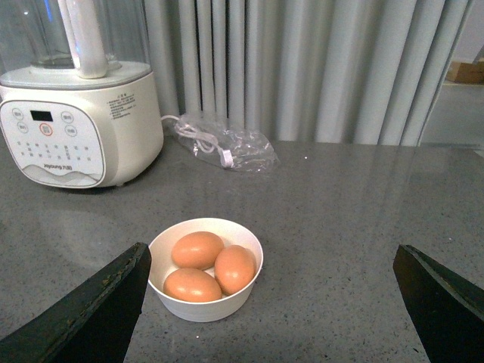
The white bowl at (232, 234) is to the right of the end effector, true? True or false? false
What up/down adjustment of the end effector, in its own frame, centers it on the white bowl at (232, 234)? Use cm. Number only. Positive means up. -15.3
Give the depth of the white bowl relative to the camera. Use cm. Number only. 34.7
